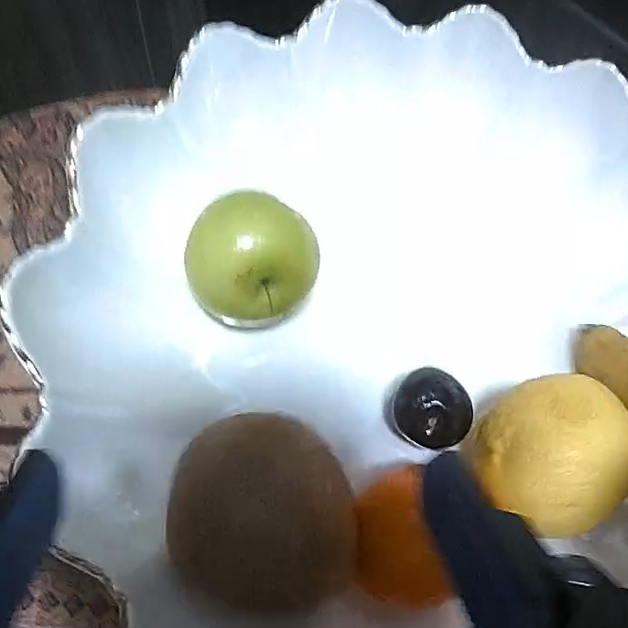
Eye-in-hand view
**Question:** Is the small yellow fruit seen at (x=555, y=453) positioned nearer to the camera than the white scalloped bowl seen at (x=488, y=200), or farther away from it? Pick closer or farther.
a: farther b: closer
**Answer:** b

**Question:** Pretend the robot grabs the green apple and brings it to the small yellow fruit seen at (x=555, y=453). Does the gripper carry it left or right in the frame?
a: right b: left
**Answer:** a

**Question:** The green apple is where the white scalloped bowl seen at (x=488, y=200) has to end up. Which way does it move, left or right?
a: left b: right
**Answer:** a

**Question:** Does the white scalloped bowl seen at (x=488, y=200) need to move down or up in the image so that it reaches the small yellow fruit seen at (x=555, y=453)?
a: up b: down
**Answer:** b

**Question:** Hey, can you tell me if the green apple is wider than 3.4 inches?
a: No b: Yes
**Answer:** a

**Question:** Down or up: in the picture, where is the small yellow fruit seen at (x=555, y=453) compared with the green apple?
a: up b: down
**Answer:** b

